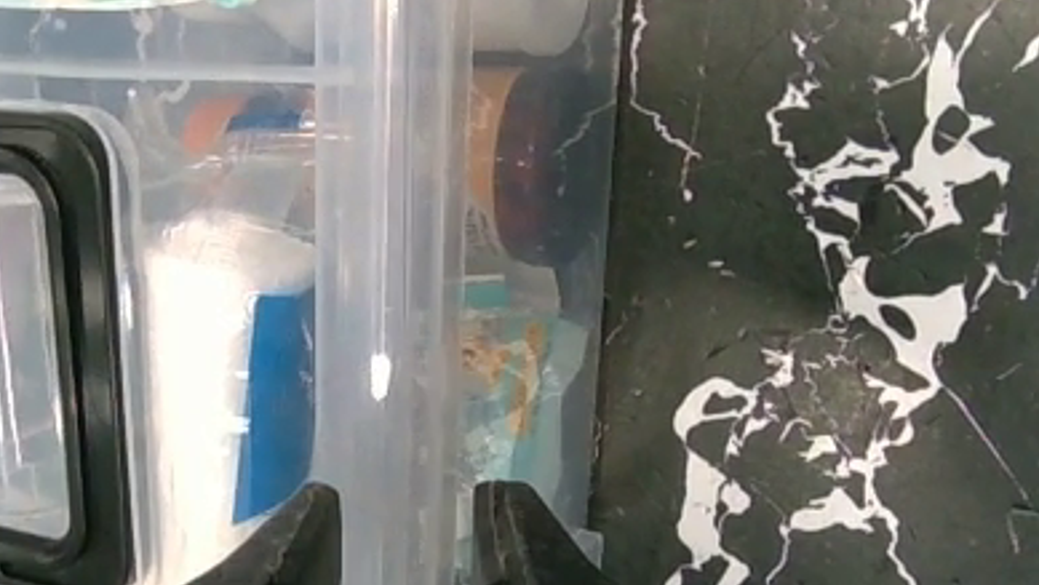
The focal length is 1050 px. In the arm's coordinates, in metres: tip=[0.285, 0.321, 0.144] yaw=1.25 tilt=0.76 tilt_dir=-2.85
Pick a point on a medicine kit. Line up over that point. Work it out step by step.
Medicine kit: at (108, 145)
Going straight down, the gripper lands at: (415, 494)
Offset right in the image ≈ -0.052 m
Offset up in the image ≈ 0.047 m
Image right, in the arm's axes = (cos(yaw), sin(yaw)) = (cos(1.25), sin(1.25)) = (0.315, 0.949)
Image up, in the arm's axes = (-sin(yaw), cos(yaw)) = (-0.949, 0.315)
Move = offset right × image right + offset up × image up = -0.052 × (0.315, 0.949) + 0.047 × (-0.949, 0.315) = (-0.061, -0.035) m
New position = tip + move = (0.285, 0.321) + (-0.061, -0.035) = (0.224, 0.286) m
Distance to move = √((-0.061)² + (-0.035)²) = 0.070 m
Lined up before moving (within 0.02 m)? 0.070 ≥ 0.02, so no
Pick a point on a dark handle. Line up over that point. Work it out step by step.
Dark handle: at (49, 150)
Going straight down, the gripper lands at: (415, 494)
Offset right in the image ≈ -0.058 m
Offset up in the image ≈ 0.046 m
Image right, in the arm's axes = (cos(yaw), sin(yaw)) = (cos(1.25), sin(1.25)) = (0.315, 0.949)
Image up, in the arm's axes = (-sin(yaw), cos(yaw)) = (-0.949, 0.315)
Move = offset right × image right + offset up × image up = -0.058 × (0.315, 0.949) + 0.046 × (-0.949, 0.315) = (-0.062, -0.041) m
New position = tip + move = (0.285, 0.321) + (-0.062, -0.041) = (0.223, 0.280) m
Distance to move = √((-0.062)² + (-0.041)²) = 0.074 m
Lined up before moving (within 0.02 m)? 0.074 ≥ 0.02, so no
